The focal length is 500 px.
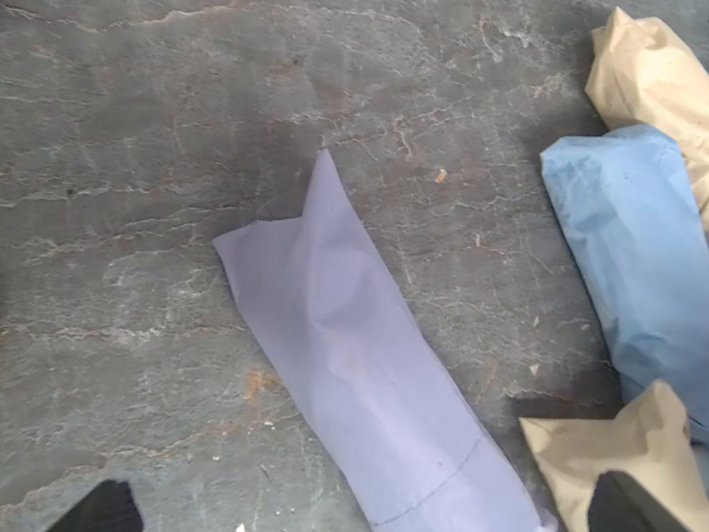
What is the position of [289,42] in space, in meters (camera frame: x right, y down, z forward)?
(-0.034, -0.110, 0.254)

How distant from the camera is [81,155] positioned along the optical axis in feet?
0.713

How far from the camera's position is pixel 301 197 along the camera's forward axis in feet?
0.806

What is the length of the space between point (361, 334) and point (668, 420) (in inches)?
6.26

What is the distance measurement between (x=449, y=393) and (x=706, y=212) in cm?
19.6

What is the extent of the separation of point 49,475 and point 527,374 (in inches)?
8.87

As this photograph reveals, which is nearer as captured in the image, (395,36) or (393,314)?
(393,314)

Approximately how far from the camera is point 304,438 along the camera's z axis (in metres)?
0.232

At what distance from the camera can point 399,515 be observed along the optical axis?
0.631 ft

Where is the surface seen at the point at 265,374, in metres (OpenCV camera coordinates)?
(-0.040, 0.045, 0.230)

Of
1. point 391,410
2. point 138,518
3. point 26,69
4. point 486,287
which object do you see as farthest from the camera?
point 486,287

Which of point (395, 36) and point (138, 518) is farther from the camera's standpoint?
point (395, 36)

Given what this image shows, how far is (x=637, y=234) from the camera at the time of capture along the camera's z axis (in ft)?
0.824

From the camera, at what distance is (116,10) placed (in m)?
0.228

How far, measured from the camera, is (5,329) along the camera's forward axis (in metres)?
0.202

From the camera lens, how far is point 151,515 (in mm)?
210

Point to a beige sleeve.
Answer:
[618, 460]

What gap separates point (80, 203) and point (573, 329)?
0.852 ft
